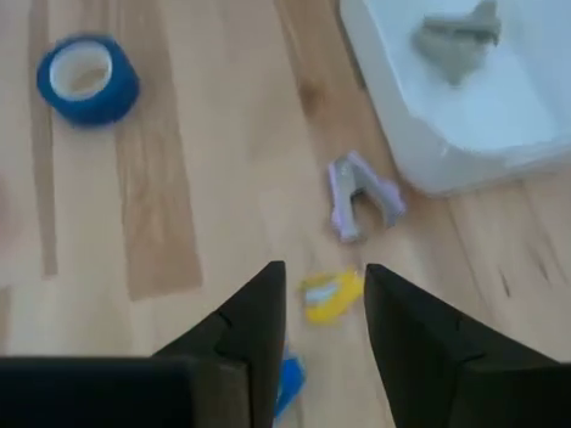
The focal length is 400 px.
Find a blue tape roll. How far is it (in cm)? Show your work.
Pixel: (87, 75)
Endpoints: (55, 46), (123, 114)
Size in the image = sqrt((123 - 55)^2 + (114 - 46)^2) = 96 px
Physical size ≈ 6.2 cm
Depth = focal length * physical size / size in the image = 400 * 6.2 / 96 = 25.8 cm
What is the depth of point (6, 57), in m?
0.300
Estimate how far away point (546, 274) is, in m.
0.244
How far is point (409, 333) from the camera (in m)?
0.074
